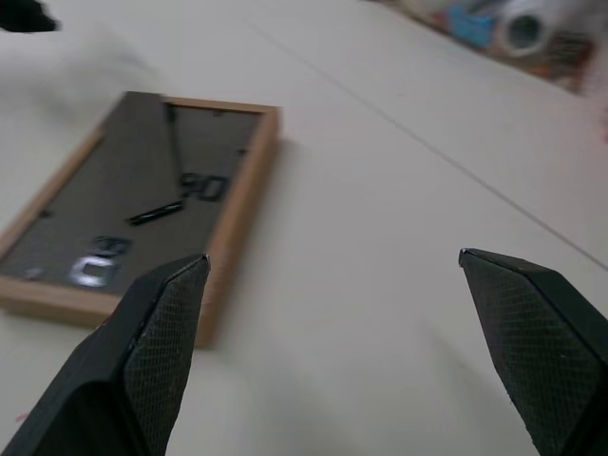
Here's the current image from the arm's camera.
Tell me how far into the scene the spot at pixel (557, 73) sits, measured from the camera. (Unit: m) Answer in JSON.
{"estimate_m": 0.333}
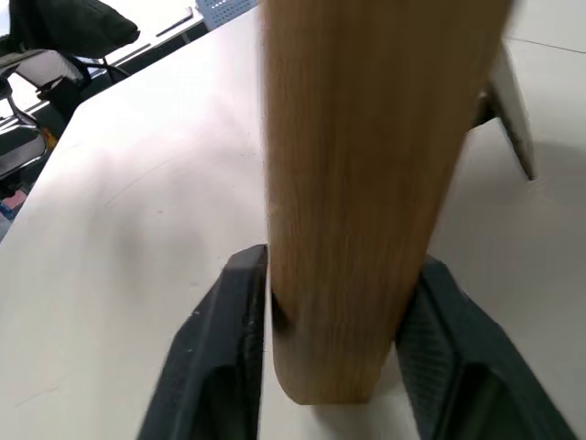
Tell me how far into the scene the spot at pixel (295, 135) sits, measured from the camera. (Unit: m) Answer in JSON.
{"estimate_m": 0.055}
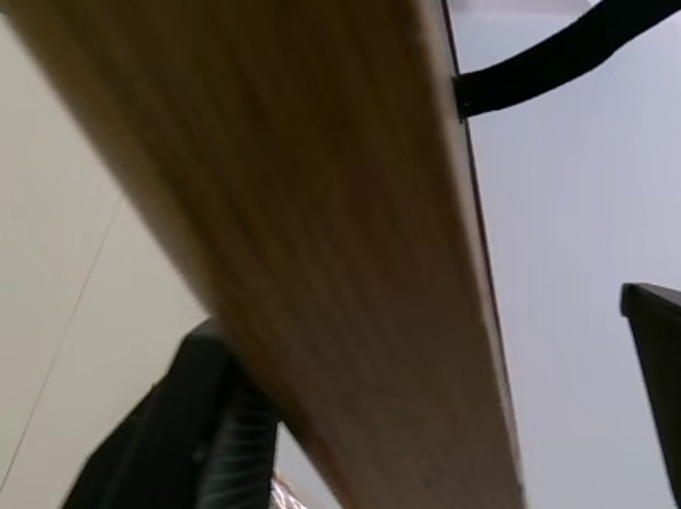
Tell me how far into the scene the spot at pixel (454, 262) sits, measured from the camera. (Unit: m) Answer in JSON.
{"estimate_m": 0.065}
